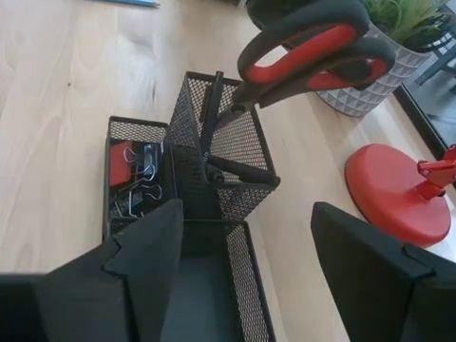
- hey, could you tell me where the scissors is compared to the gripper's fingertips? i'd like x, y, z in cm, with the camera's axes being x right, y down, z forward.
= 4.9, -7.3, 4.5
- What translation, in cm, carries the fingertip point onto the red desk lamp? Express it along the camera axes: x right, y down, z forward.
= 20.6, 1.2, 26.7
